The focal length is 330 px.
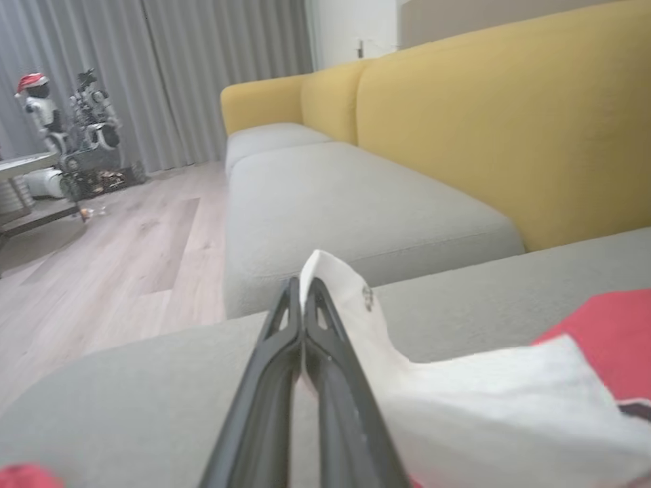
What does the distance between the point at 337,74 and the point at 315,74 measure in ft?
1.956

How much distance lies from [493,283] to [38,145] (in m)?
3.839

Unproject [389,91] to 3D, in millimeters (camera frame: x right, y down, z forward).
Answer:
(218, -525, 1177)

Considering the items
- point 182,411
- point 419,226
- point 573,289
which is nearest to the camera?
point 182,411

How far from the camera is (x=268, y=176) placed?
40.20 inches

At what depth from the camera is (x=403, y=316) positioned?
0.350 metres

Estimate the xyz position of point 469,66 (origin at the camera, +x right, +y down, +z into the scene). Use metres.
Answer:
(0.326, -0.405, 0.788)

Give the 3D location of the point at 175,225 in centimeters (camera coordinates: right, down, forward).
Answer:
(-83.5, -10.5, 179.3)

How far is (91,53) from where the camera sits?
9.273 ft

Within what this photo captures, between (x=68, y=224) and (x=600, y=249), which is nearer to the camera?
(x=600, y=249)

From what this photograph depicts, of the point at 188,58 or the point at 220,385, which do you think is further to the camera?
the point at 188,58

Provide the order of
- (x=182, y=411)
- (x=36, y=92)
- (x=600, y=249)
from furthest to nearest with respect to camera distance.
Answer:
(x=36, y=92) → (x=600, y=249) → (x=182, y=411)

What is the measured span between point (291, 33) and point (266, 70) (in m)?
0.408

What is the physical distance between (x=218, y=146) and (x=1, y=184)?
6.089ft

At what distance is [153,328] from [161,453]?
0.852 meters

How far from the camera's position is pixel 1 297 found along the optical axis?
122.7 centimetres

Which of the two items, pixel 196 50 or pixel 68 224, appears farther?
pixel 196 50

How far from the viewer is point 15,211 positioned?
240.0 cm

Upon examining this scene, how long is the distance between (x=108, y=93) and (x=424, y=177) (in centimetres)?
330.0

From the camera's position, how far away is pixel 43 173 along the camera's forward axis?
2.567 m

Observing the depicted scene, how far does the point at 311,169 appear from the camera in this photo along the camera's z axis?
1.021 m

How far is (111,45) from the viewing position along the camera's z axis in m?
2.848

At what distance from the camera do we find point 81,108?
2.659 meters
